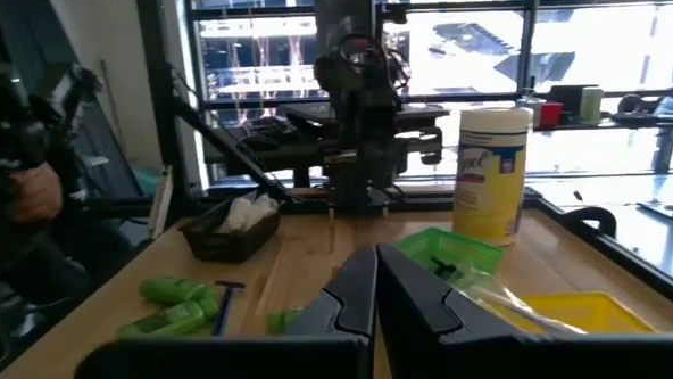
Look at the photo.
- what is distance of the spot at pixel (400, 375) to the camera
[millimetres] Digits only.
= 78
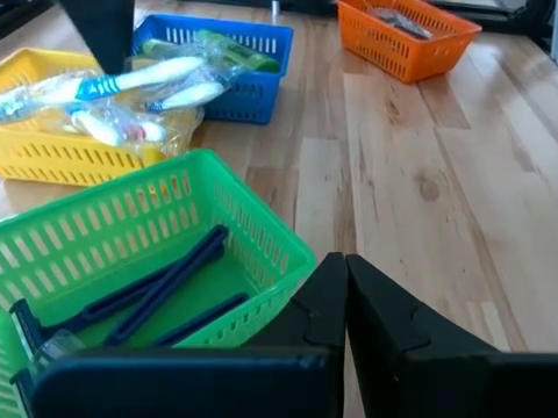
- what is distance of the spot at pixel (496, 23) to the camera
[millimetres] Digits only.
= 581
